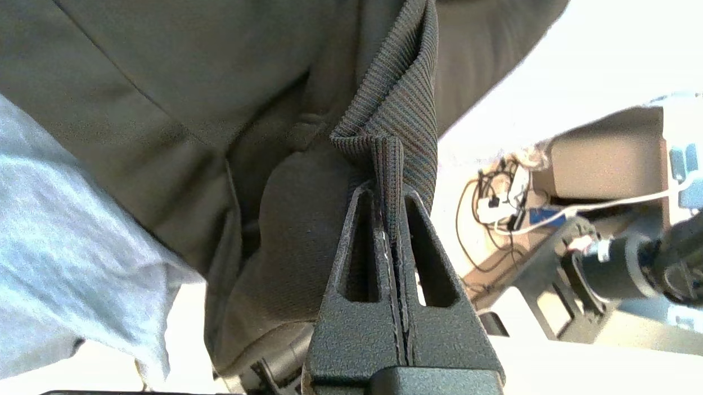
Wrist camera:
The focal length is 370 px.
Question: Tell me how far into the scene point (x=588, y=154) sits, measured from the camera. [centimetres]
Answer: about 121.4 cm

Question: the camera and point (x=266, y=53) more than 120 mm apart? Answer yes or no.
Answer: yes

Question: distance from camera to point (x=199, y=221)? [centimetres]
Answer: about 23.7 cm

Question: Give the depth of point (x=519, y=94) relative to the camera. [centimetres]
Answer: about 48.8 cm

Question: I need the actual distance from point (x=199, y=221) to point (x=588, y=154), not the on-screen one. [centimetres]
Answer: about 132.4 cm

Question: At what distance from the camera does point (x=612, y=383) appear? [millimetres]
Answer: about 255 mm

